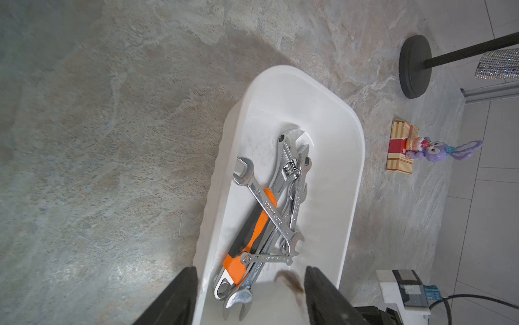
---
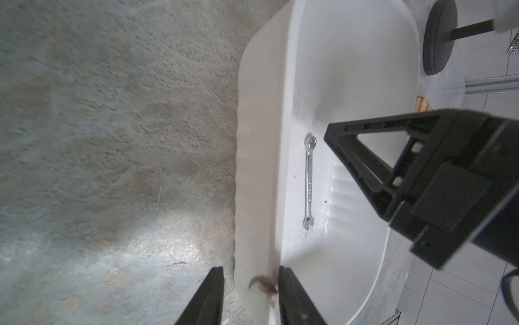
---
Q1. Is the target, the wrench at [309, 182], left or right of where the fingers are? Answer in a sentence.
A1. The side of the gripper that the wrench at [309, 182] is on is the right.

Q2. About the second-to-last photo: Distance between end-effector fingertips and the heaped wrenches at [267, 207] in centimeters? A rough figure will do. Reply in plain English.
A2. Distance from the fingertips to the heaped wrenches at [267, 207]: 11 centimetres.

